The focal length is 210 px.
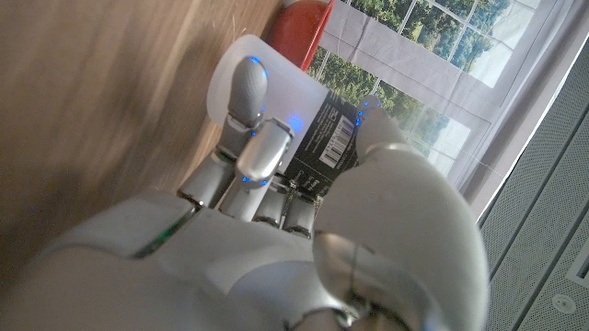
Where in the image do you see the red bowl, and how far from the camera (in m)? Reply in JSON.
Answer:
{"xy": [299, 27], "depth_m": 0.244}

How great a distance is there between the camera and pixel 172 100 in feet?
0.411

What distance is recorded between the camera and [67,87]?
6.7 centimetres

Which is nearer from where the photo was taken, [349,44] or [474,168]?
[349,44]

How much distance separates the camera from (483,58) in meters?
0.729

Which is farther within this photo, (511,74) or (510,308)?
(510,308)

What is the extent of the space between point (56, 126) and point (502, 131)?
1.101 m

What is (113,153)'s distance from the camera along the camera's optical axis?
0.098 m

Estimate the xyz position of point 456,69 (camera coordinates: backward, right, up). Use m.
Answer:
(-0.731, 0.561, 0.339)

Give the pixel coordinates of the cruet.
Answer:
(275, 83)

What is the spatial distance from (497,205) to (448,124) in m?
1.031

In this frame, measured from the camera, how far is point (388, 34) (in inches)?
27.79

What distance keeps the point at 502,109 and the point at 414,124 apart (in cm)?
32.6

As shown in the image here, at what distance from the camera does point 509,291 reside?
1151 millimetres

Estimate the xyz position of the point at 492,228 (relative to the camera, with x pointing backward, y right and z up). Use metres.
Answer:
(-1.333, 1.261, -0.333)

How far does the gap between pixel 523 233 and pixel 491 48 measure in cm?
107.5

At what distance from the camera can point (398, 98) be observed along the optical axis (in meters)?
0.738

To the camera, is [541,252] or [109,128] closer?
[109,128]

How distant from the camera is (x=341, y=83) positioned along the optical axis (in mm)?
723
